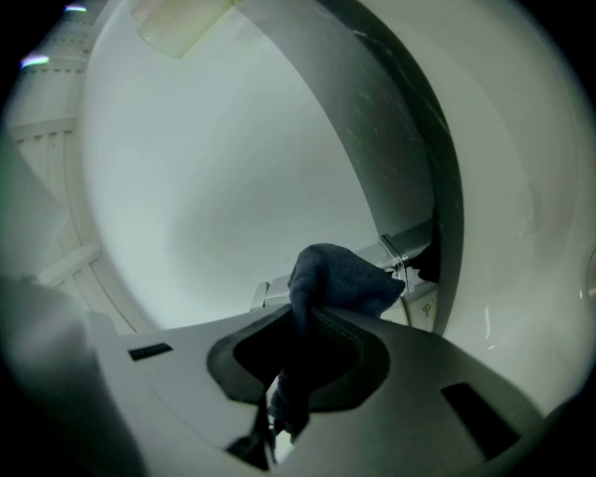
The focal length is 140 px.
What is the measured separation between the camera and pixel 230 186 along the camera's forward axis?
190mm

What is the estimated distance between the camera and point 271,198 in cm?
18.6

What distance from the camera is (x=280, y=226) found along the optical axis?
202 mm

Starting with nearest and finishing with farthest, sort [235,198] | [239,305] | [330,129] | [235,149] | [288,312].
[288,312] < [330,129] < [235,149] < [235,198] < [239,305]

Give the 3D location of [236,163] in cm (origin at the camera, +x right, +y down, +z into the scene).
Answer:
(-8.6, -10.4, 17.4)

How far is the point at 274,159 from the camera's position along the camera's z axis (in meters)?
0.164

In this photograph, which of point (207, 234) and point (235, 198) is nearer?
point (235, 198)

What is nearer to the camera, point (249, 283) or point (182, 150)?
point (182, 150)

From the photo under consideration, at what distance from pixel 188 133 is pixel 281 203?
0.198 meters

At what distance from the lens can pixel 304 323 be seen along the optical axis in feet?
0.313

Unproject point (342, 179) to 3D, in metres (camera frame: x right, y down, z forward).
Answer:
(0.054, -0.071, 0.158)

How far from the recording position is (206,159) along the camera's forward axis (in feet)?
0.583

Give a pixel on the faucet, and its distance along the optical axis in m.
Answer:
[413,242], 0.115 m

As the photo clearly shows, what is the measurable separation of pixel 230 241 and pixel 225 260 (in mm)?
48

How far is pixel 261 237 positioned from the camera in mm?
217

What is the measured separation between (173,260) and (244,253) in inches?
9.55

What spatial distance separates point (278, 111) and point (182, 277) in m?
0.437

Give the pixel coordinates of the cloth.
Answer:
[338, 279]

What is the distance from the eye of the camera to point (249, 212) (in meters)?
0.202
